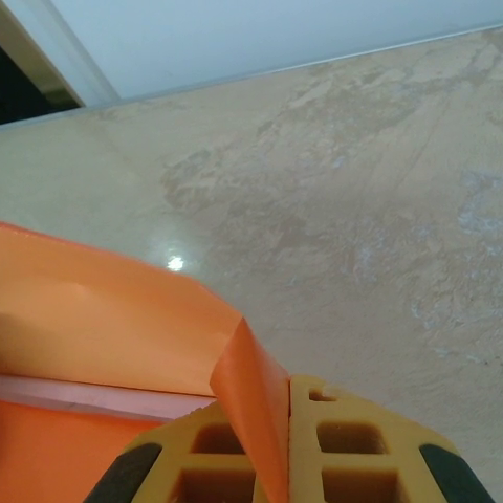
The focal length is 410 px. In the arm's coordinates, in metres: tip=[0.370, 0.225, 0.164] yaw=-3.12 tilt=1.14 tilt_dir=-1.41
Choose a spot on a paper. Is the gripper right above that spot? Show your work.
Paper: at (83, 304)
Where the gripper would land: (292, 397)
Error right in the picture: about -0.052 m
Error up in the picture: about 0.023 m
Picture right, in the arm's axes = (cos(yaw), sin(yaw)) = (cos(-3.12), sin(-3.12)) = (-1.000, -0.022)
Picture up, in the arm's axes = (-sin(yaw), cos(yaw)) = (0.022, -1.000)
Move = error right * picture right + error up * picture up = -0.052 * (-1.000, -0.022) + 0.023 * (0.022, -1.000) = (0.053, -0.022) m
Target = tip + move = (0.370, 0.225) + (0.053, -0.022) = (0.423, 0.203) m
Distance to move = sqrt(0.053^2 + (-0.022)^2) = 0.057 m
Lined up (within 0.02 m)? 0.057 >= 0.02, so no
